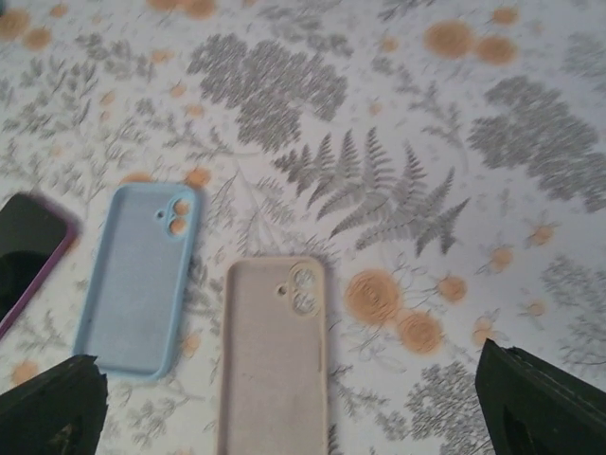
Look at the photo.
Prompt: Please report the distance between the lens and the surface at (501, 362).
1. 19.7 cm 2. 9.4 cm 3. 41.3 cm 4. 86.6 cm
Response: 2

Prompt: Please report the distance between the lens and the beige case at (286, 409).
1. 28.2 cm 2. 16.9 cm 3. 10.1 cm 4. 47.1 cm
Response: 1

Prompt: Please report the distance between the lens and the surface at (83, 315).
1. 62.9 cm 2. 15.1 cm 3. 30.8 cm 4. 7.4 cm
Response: 3

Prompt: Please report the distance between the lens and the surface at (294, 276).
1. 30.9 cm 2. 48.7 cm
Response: 1

